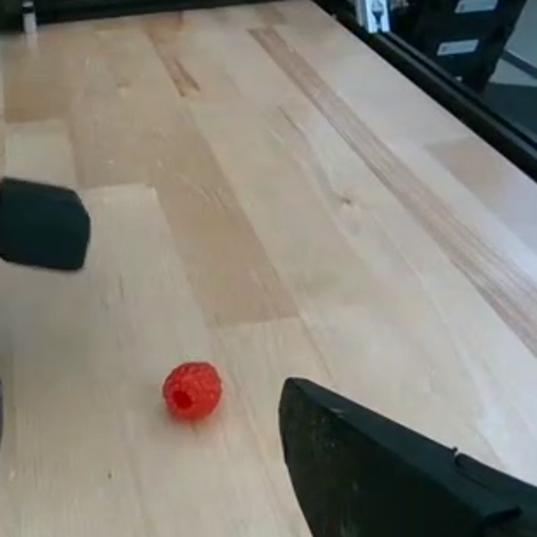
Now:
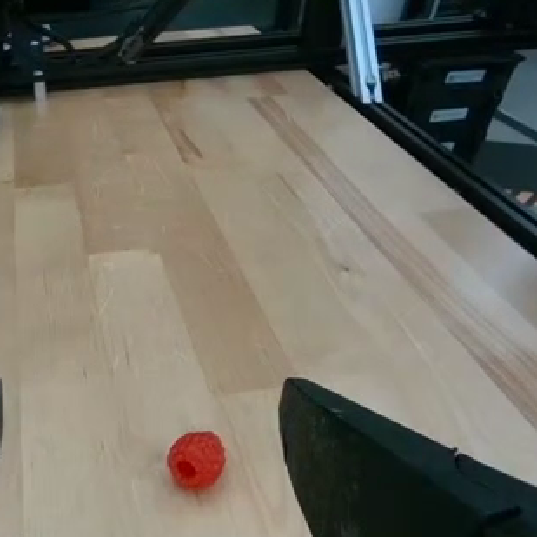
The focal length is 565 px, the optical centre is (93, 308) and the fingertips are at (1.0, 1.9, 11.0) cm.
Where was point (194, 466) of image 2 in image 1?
[190, 396]
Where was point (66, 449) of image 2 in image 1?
[60, 381]
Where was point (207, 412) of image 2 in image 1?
[203, 343]
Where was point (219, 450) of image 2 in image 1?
[215, 380]
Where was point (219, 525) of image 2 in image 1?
[215, 455]
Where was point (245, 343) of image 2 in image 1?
[243, 276]
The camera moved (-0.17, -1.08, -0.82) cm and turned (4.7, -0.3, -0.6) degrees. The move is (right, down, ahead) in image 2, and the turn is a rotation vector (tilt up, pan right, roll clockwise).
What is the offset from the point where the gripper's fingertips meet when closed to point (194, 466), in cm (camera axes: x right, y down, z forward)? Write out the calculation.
In image 1: (190, 396)
Lens distortion: small
Without the rotation = (190, 396) rotated by (-4.7, 0.3, 0.6) degrees = (193, 445)
Disparity in y = 445 − 466 = -21 px
Pixels from centre = 445 − 308 = 137 px
Depth = (focal length × move down − pixels from centre × move ahead) ÷ disparity = (565 × (-1.08) − 137 × (-0.82)) ÷ (-21) = (-610.2 − (-112.34)) ÷ (-21) = -497.86 ÷ (-21) = 23.7 cm
Right of the camera = (x − centre x) × depth ÷ focal length = (194 − 93) × 23.7 ÷ 565 = 4.2 cm
Down from the camera = (y − centre y) × depth ÷ focal length = (466 − 308) × 23.7 ÷ 565 = 6.6 cm
From the fingertips = (right, down, depth) − fingertips = (4.2, 6.6, 23.7) − (1.0, 1.9, 11.0) = (3.2, 4.7, 12.7) cm
Between the fingers? no
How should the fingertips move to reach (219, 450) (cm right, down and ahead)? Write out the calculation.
In image 1: (215, 380)
Lens distortion: small
Without the rotation = (215, 380) rotated by (-4.7, 0.3, 0.6) degrees = (219, 429)
Disparity in y = 429 − 450 = -21 px
Pixels from centre = 429 − 308 = 121 px
Depth = (focal length × move down − pixels from centre × move ahead) ÷ disparity = (565 × (-1.08) − 121 × (-0.82)) ÷ (-21) = (-610.2 − (-99.22)) ÷ (-21) = -510.98 ÷ (-21) = 24.3 cm
Right of the camera = (x − centre x) × depth ÷ focal length = (219 − 93) × 24.3 ÷ 565 = 5.4 cm
Down from the camera = (y − centre y) × depth ÷ focal length = (450 − 308) × 24.3 ÷ 565 = 6.1 cm
From the fingertips = (right, down, depth) − fingertips = (5.4, 6.1, 24.3) − (1.0, 1.9, 11.0) = (4.4, 4.2, 13.3) cm
Between the fingers? no
